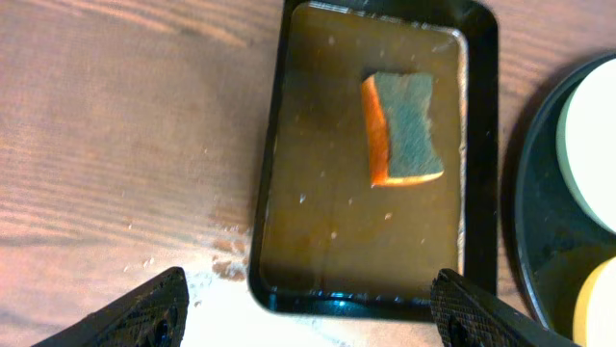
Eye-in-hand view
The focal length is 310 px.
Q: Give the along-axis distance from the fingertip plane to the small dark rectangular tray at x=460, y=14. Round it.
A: I'd say 24cm.
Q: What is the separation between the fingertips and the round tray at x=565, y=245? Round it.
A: Roughly 30cm.
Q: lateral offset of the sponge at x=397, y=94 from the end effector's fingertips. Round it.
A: It comes to 7cm right.
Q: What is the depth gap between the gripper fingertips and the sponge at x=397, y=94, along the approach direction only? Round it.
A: I'd say 19cm.
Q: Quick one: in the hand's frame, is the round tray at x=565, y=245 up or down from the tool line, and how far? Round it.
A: Shift 11cm down.
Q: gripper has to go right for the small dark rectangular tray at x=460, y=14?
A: Yes.
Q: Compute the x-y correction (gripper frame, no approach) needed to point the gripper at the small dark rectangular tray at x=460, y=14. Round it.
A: Go 14cm right and 8cm up.
